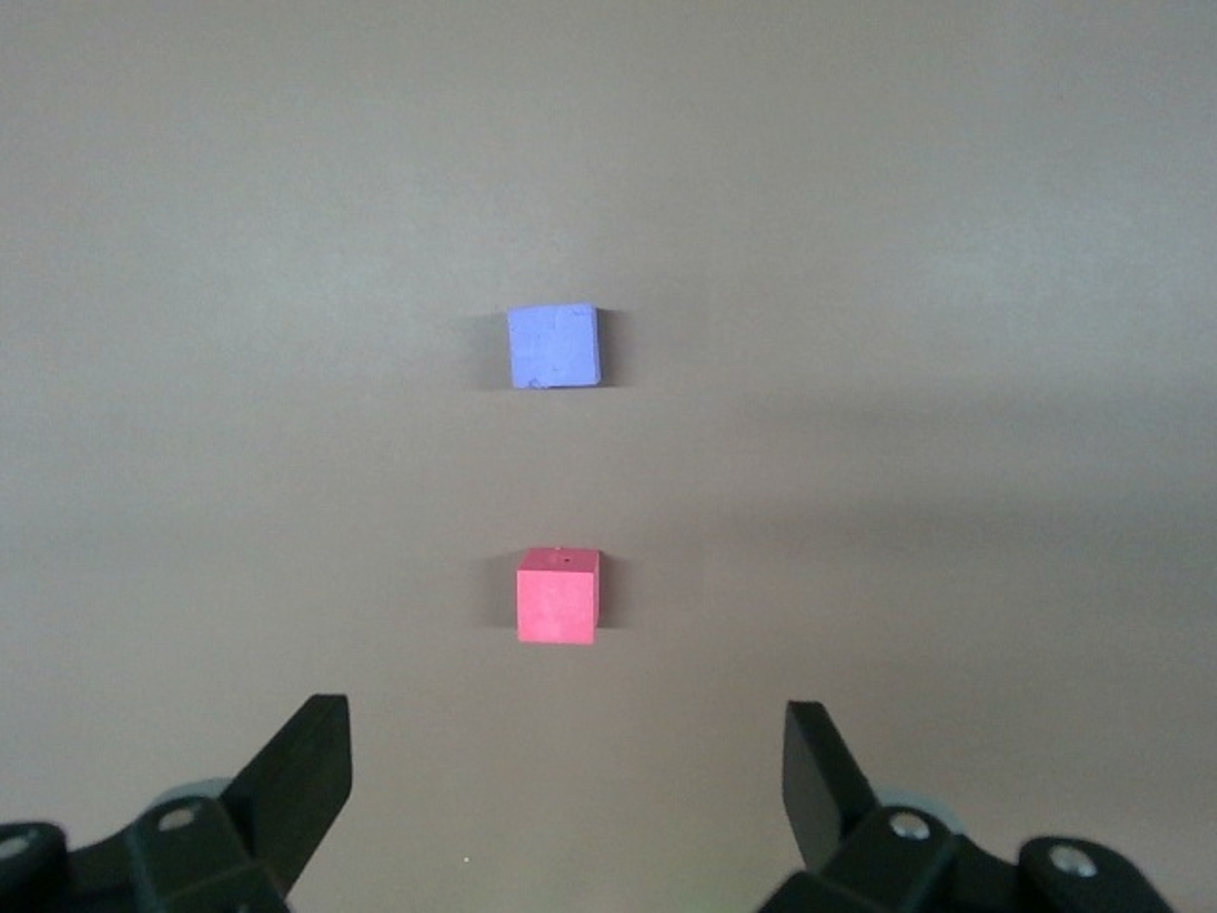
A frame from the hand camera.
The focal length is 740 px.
In the picture, does the path from the blue-purple cube located at (554, 347) to the pinkish-red cube located at (556, 600) go down or up?
Answer: down
Is the pinkish-red cube located at (556, 600) too wide for the fingers, given they open to 4.2 in? Write 1 for yes and 0 for no.
Answer: 0
